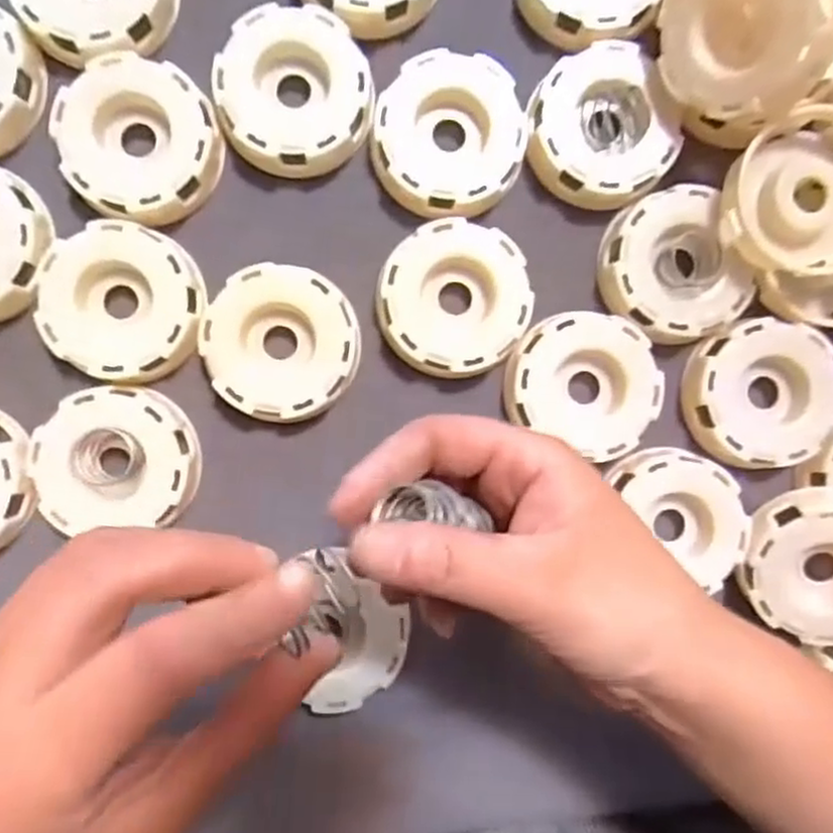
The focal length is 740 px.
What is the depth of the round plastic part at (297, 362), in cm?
32.1
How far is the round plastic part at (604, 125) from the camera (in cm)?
32.5
